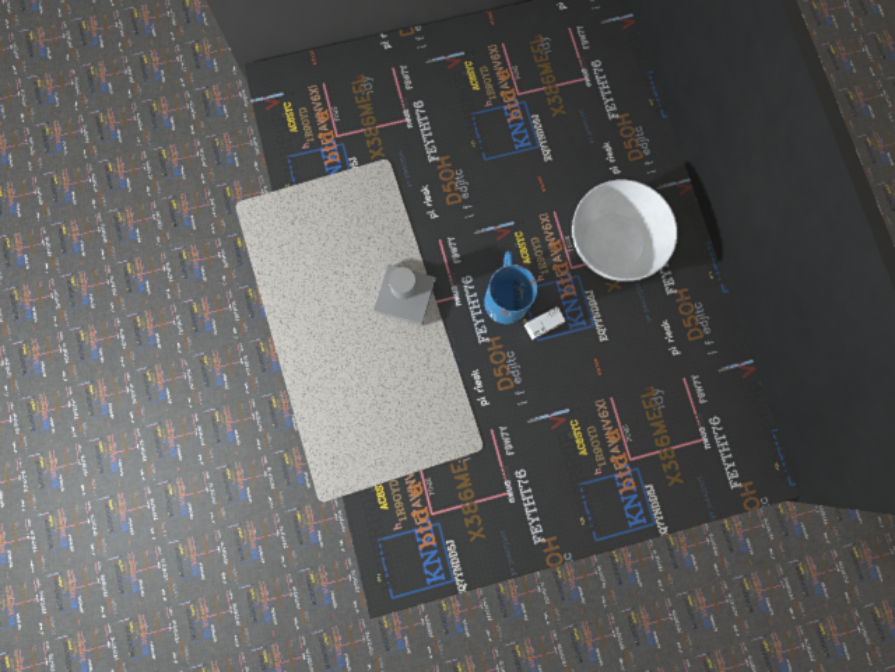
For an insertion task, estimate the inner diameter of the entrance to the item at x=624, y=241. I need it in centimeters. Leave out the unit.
17.1
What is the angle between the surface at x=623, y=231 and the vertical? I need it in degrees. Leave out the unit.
90
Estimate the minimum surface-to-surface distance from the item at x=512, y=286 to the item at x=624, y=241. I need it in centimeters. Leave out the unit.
9.6
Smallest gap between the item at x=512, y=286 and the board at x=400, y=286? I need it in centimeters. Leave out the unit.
9.0
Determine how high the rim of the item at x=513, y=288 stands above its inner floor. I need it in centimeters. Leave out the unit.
9.4
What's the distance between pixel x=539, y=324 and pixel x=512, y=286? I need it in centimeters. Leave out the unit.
8.5
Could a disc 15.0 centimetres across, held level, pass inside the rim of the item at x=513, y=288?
no
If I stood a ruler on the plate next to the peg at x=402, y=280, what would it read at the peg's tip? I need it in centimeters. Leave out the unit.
4.8
